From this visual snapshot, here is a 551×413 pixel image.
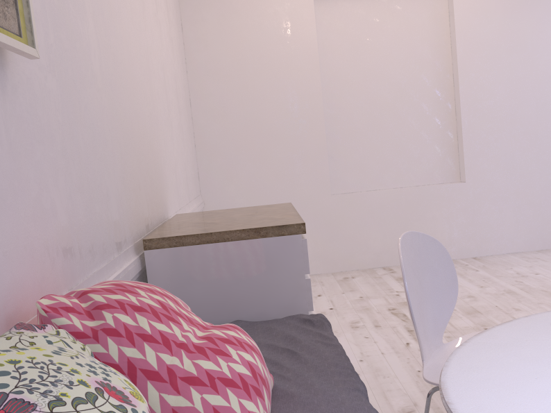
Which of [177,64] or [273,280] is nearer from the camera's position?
[273,280]

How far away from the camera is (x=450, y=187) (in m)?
5.53

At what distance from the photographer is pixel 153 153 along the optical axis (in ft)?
10.6

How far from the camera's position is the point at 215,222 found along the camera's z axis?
284 cm

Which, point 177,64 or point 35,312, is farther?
point 177,64

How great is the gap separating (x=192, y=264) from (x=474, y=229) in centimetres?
376

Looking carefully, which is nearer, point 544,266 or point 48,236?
point 48,236

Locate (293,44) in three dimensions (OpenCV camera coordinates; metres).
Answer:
(0.16, -1.42, 5.38)

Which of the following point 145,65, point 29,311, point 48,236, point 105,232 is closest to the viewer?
point 29,311

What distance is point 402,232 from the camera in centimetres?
555

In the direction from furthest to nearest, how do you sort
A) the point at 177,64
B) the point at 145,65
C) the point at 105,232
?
the point at 177,64 → the point at 145,65 → the point at 105,232

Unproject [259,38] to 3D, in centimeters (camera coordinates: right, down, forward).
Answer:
(-14, -146, 537)

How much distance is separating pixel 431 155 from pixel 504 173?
2.21 ft

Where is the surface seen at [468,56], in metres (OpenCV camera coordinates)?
(1.72, -1.34, 5.43)

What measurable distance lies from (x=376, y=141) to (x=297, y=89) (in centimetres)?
88

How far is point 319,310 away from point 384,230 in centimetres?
149

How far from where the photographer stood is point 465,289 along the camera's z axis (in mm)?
4465

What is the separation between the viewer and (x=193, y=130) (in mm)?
5405

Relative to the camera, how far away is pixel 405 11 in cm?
552

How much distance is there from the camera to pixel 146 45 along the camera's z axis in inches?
131

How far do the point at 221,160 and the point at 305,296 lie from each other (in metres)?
3.09

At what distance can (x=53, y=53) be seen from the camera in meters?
1.73

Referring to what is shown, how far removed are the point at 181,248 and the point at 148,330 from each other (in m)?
1.23
